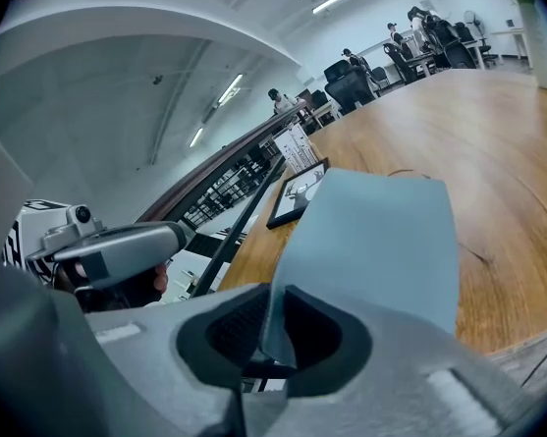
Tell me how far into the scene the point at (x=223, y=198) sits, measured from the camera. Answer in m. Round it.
4.0m.

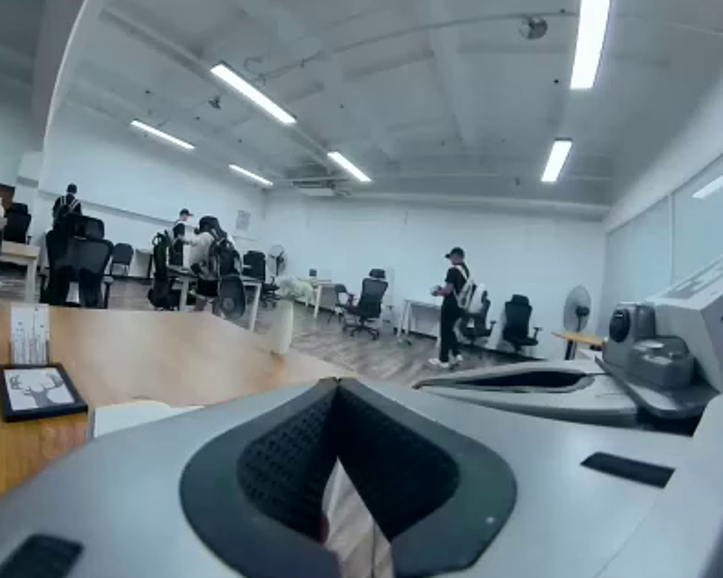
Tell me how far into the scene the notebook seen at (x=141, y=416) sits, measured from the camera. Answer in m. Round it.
0.4m.

